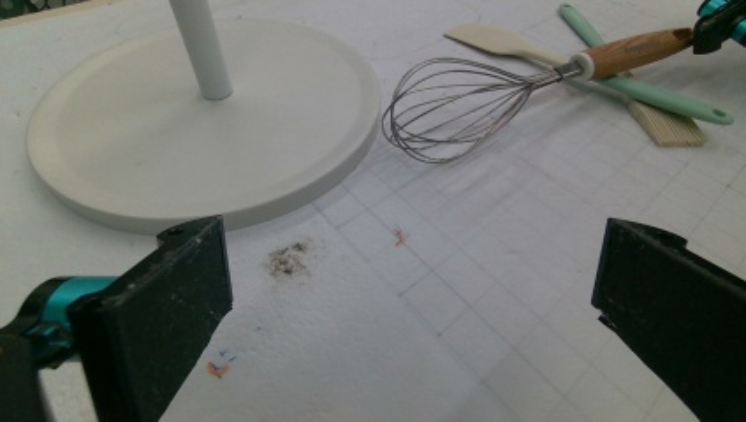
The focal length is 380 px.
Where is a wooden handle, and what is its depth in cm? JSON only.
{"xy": [637, 50], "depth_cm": 26.7}
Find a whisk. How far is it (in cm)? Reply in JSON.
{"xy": [460, 97], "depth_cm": 26.9}
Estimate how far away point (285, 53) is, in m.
0.28
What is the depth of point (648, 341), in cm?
7.7
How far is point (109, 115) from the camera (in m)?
0.23
